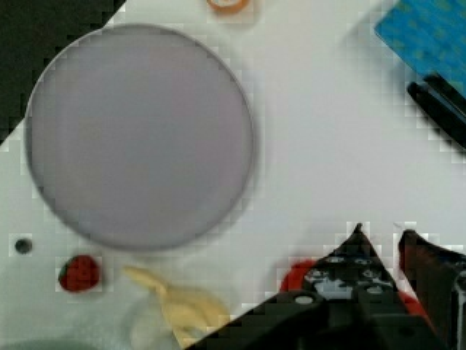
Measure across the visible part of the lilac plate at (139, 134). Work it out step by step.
Actual span: about 24.6 cm
Edge pixels: (57, 56), (222, 221)
Apparent span = sqrt((222 - 57)^2 + (221 - 56)^2) = 233 px
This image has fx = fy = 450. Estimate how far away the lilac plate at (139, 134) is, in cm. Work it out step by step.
Depth = focal length * actual span / apparent span = 450 * 24.6 / 233 = 47.5 cm
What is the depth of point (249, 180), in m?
0.499
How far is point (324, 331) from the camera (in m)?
0.105
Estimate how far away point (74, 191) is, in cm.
48.3
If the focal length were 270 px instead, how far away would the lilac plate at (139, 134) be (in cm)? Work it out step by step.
Depth = focal length * actual span / apparent span = 270 * 24.6 / 233 = 28.5 cm
